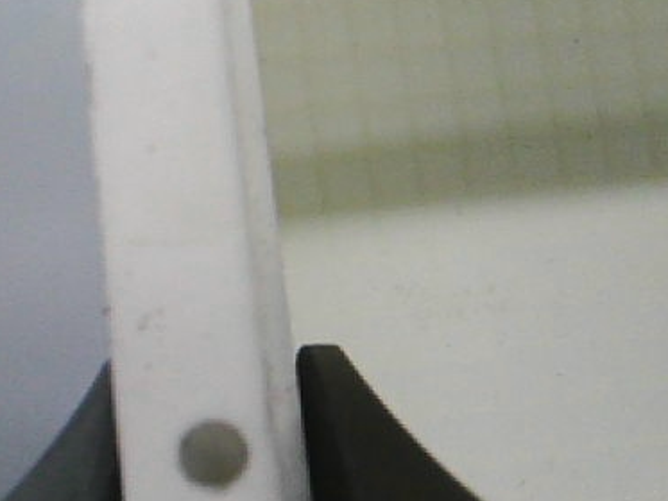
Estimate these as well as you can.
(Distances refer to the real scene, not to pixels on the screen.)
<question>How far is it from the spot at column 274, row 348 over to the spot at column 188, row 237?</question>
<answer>1.4 cm</answer>
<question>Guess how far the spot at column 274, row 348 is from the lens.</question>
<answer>8.7 cm</answer>
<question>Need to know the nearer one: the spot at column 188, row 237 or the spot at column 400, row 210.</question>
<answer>The spot at column 188, row 237</answer>
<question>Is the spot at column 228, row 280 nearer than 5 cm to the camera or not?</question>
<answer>Nope</answer>
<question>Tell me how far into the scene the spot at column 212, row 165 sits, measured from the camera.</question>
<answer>8.2 cm</answer>
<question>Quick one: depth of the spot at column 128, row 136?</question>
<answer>9.6 cm</answer>
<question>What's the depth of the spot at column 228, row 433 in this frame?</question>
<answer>8.4 cm</answer>
